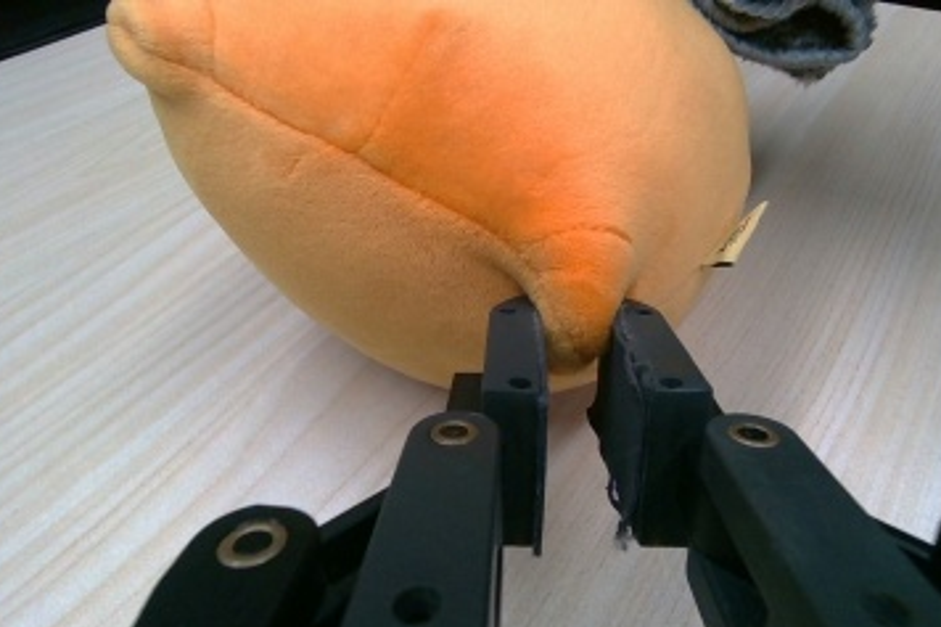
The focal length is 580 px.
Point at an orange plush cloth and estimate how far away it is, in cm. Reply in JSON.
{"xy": [448, 154], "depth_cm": 8.9}
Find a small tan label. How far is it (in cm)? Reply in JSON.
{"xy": [736, 236], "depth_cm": 13.4}
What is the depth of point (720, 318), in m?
0.173
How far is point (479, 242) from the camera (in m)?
0.092
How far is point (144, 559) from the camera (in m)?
0.132
